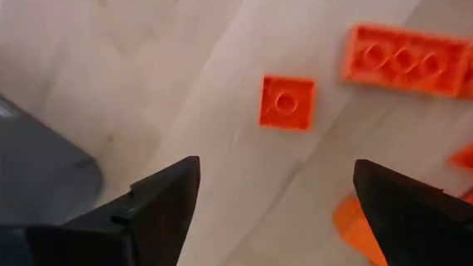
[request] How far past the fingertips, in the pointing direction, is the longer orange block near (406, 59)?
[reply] 5.8 centimeters
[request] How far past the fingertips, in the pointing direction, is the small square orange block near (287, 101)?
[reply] 5.9 centimeters
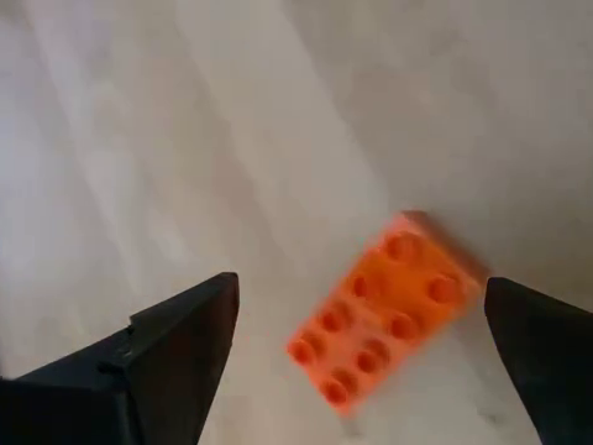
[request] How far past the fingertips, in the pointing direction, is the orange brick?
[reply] 1.3 centimeters
